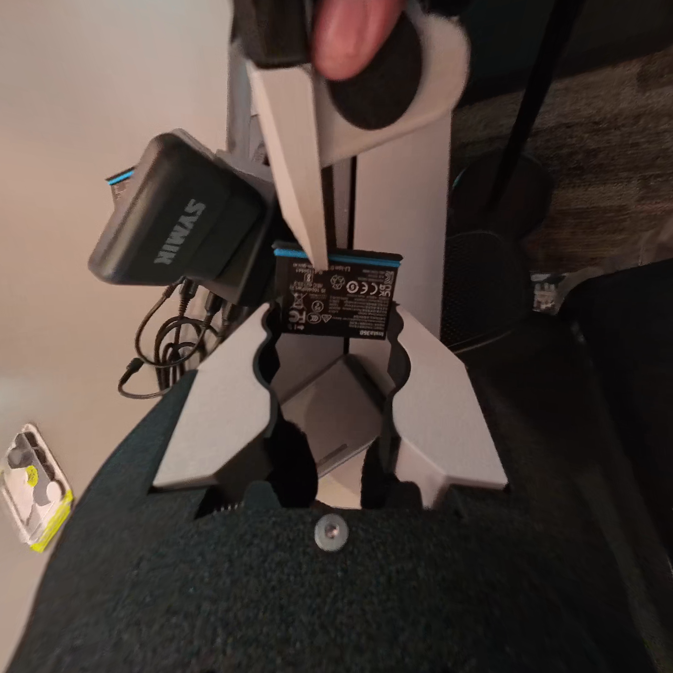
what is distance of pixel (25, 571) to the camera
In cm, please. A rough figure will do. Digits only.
37
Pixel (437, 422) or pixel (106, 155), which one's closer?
pixel (437, 422)
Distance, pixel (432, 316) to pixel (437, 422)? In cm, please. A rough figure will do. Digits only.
12
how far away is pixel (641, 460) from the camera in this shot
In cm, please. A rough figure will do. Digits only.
25
